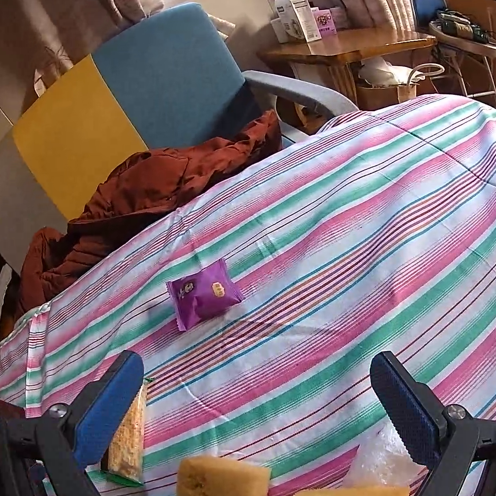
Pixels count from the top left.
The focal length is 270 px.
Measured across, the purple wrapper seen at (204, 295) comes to 2.3 in.
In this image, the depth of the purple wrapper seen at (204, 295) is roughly 9.2 in.
